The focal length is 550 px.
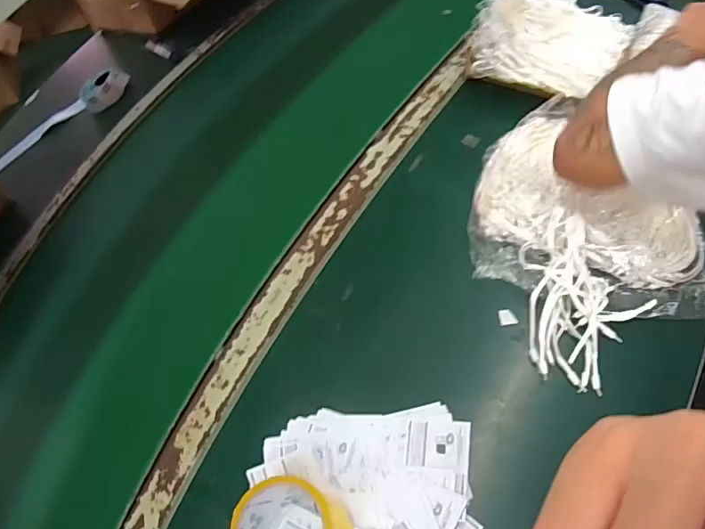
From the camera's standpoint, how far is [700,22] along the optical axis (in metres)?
0.469

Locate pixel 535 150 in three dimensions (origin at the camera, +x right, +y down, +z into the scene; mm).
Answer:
(194, -127, 563)

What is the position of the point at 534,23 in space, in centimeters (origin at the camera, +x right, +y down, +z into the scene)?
(21.4, -31.5, 62.7)

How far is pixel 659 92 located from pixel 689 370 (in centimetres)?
27.5

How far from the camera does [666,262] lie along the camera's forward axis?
0.489m

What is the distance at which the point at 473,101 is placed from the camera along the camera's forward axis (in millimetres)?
685

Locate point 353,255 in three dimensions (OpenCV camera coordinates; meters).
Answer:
(0.001, -0.010, 0.584)

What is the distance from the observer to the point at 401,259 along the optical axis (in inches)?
22.56

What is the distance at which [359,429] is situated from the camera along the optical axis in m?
0.479

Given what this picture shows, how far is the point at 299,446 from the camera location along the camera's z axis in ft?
1.573

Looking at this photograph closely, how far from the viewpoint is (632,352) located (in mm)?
468

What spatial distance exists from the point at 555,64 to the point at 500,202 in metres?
0.223

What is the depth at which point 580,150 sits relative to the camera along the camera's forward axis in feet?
1.368

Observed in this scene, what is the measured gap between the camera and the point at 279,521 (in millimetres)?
434
